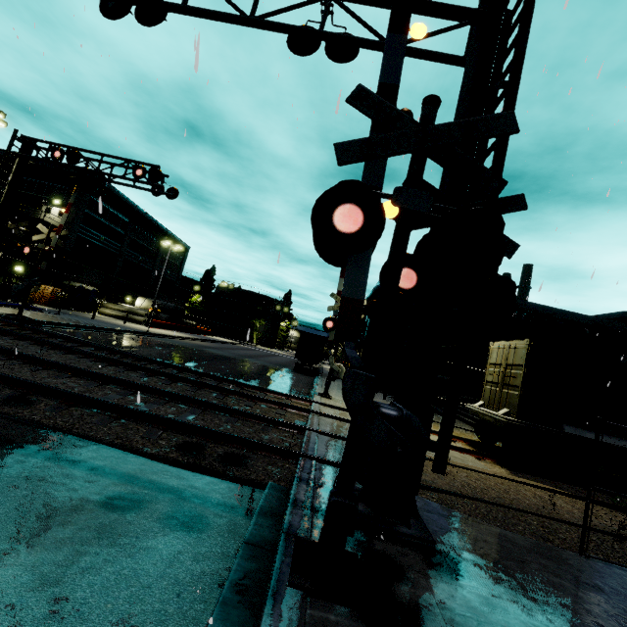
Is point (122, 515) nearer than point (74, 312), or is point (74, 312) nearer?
point (122, 515)

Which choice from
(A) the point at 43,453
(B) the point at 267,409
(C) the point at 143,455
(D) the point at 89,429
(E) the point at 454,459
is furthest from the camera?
(B) the point at 267,409

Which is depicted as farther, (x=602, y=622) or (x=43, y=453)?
(x=43, y=453)

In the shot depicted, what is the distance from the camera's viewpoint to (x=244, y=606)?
2664 millimetres

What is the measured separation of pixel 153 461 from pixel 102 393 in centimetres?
363

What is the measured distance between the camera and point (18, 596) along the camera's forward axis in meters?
2.35

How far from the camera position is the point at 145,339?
23.8 m

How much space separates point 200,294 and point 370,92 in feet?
262

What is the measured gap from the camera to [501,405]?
1118cm

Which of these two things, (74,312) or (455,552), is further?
(74,312)

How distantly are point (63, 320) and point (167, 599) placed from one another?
2258 cm

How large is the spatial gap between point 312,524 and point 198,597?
4.79 ft

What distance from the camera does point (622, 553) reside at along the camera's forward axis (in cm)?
518

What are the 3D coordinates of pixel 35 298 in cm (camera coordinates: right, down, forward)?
(-2579, -141, 2911)

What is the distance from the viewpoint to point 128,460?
15.7 feet

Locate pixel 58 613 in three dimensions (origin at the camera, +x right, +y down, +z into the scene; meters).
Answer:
(-1.87, 2.20, 2.30)

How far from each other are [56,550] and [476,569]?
446cm

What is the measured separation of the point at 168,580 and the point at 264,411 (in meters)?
7.07

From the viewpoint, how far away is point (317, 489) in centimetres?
483

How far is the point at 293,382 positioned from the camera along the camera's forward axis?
20109 millimetres

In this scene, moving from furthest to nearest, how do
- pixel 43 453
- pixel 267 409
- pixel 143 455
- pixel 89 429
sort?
1. pixel 267 409
2. pixel 89 429
3. pixel 143 455
4. pixel 43 453

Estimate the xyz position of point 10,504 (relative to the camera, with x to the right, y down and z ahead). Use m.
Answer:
(-3.17, 1.99, 3.27)

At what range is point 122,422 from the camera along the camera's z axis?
592cm
